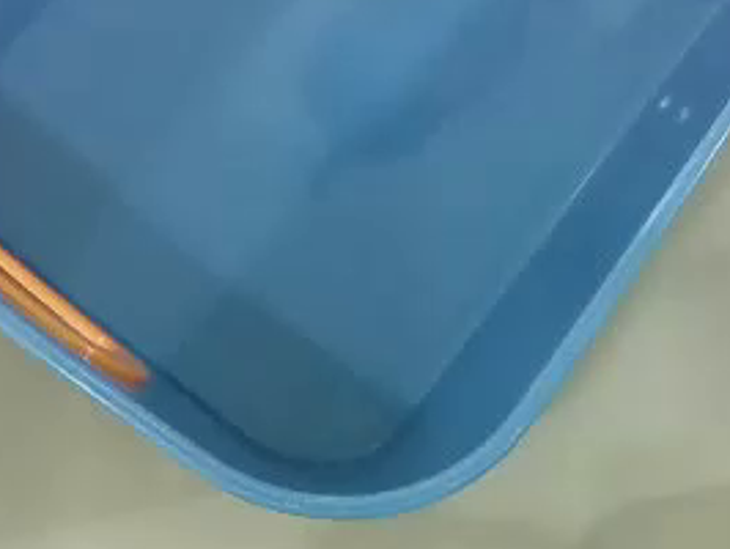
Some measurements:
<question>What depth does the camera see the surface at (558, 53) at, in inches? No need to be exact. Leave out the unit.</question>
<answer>10</answer>
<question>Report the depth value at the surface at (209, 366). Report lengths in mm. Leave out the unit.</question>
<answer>242</answer>
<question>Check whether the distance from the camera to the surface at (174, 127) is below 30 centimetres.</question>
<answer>yes</answer>
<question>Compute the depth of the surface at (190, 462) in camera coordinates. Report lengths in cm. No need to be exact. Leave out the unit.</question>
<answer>15</answer>
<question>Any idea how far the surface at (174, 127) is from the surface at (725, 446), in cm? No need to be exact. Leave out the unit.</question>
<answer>17</answer>
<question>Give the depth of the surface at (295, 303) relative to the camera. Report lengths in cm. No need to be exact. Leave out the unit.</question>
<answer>25</answer>
